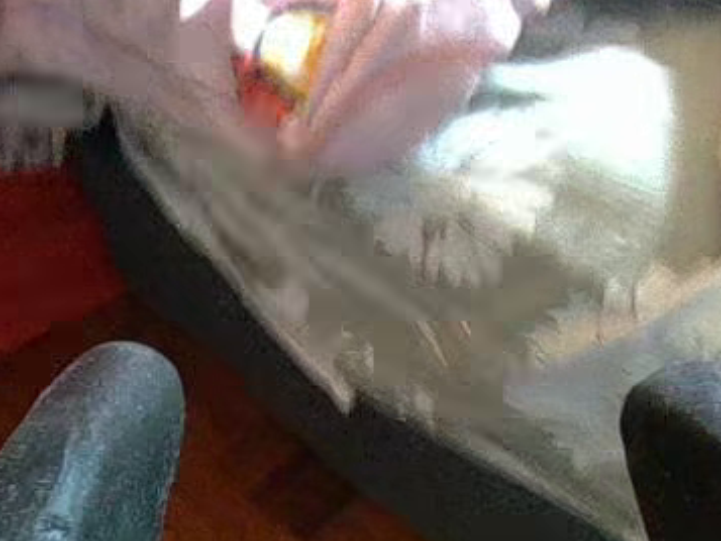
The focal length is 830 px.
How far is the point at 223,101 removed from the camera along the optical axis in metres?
0.432

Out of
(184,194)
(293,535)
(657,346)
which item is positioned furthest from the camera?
(293,535)

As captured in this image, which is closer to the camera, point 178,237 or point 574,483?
point 574,483

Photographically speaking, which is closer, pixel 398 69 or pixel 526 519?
pixel 398 69

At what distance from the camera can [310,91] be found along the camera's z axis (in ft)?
1.271

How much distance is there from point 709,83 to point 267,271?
28.8cm

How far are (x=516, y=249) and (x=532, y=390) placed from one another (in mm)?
79

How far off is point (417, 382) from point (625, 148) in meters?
0.180

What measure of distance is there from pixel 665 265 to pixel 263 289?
0.286m

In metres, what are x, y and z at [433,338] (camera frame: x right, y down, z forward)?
(0.038, 0.037, 0.441)

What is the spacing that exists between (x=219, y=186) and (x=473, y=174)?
199 mm

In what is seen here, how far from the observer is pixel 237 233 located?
21.46 inches

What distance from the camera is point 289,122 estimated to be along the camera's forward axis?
1.302ft

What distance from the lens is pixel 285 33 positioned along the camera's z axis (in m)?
0.413

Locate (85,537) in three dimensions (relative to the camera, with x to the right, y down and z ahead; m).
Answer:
(-0.022, 0.021, 0.063)

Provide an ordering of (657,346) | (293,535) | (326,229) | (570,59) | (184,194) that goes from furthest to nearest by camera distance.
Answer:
(293,535) → (184,194) → (326,229) → (570,59) → (657,346)

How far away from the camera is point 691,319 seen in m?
0.339

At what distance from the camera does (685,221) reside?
34.7 centimetres

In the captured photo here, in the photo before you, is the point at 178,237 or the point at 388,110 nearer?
the point at 388,110

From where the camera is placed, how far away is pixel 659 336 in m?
0.347

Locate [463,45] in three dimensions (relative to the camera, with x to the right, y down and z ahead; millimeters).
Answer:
(45, -99, 375)

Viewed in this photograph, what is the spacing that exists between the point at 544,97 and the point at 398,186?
79 mm

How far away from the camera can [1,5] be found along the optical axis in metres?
0.561
